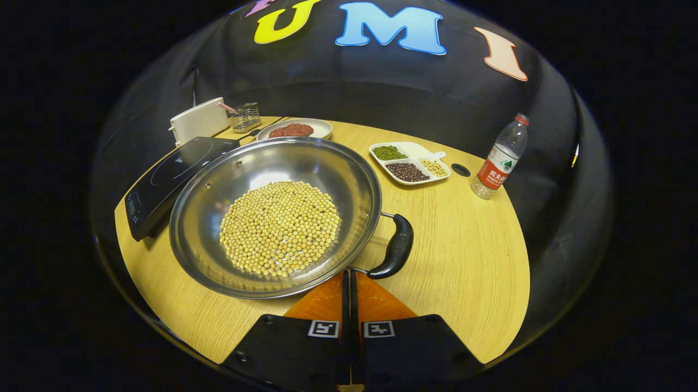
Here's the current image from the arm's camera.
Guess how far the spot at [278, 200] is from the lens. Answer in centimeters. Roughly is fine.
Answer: It's roughly 25 centimeters from the lens.
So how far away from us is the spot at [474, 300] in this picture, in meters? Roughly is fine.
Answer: Its depth is about 0.15 meters.
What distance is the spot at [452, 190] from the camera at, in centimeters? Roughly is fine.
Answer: Roughly 32 centimeters from the viewpoint.
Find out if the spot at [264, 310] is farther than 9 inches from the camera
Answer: Nope
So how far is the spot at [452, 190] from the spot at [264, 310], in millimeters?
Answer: Roughly 399 millimeters in a straight line.
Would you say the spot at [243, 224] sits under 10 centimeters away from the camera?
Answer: Nope
